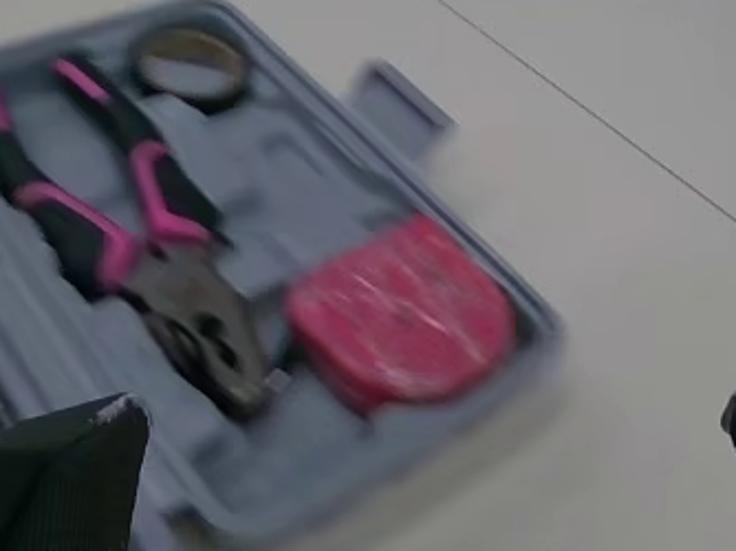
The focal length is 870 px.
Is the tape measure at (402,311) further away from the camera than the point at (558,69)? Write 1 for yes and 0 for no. 0
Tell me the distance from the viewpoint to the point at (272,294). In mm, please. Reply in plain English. 255 mm or so.
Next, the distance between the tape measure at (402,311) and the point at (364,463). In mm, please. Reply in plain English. 48 mm
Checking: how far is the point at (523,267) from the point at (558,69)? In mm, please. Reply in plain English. I'd say 121 mm.
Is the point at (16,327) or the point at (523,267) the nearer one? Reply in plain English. The point at (16,327) is the nearer one.
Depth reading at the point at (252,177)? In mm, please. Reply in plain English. About 285 mm.
